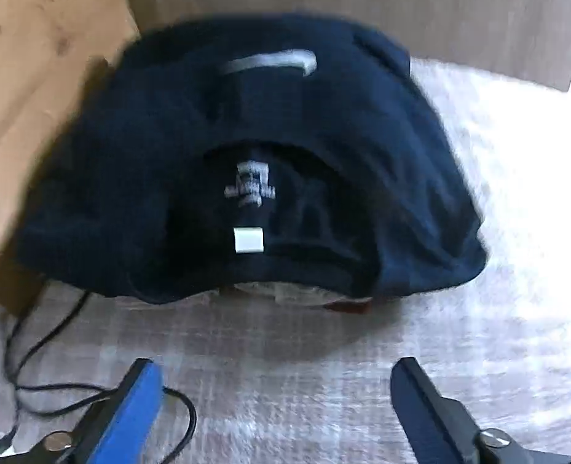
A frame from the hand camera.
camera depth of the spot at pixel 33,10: 23 cm.
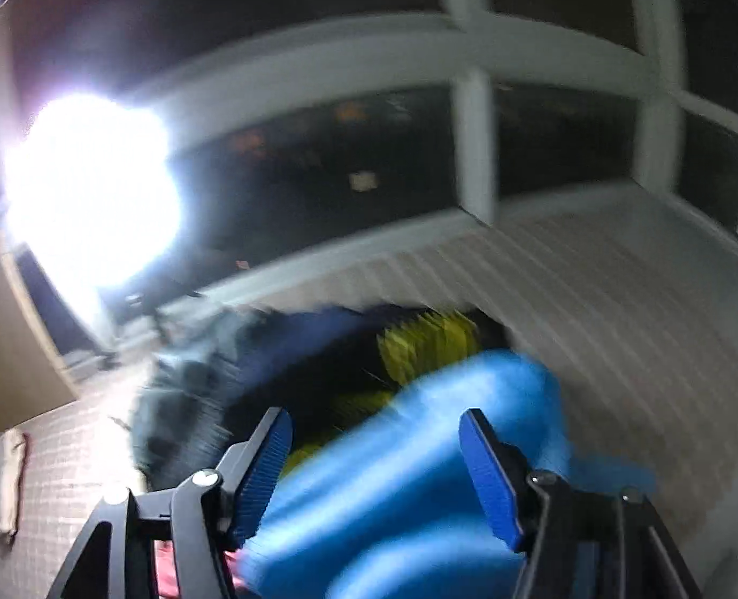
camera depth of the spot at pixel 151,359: 59 cm.
